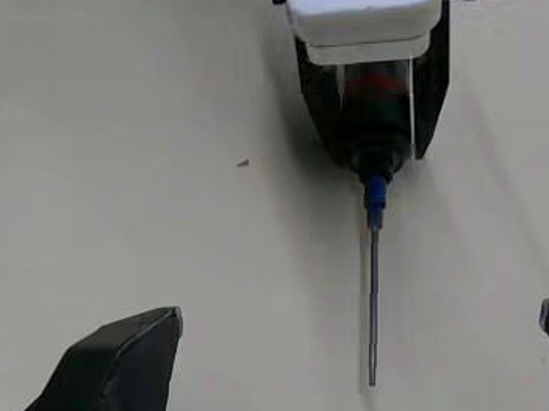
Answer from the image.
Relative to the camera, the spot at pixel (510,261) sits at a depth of thirty centimetres.
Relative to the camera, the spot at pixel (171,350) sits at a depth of ten centimetres.
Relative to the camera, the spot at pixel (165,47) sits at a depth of thirty-one centimetres.
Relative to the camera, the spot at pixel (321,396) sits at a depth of twenty-four centimetres.
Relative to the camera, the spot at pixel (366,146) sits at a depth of twenty-seven centimetres.
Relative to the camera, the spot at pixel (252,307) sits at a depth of twenty-five centimetres.
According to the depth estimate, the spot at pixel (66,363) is seven centimetres from the camera.
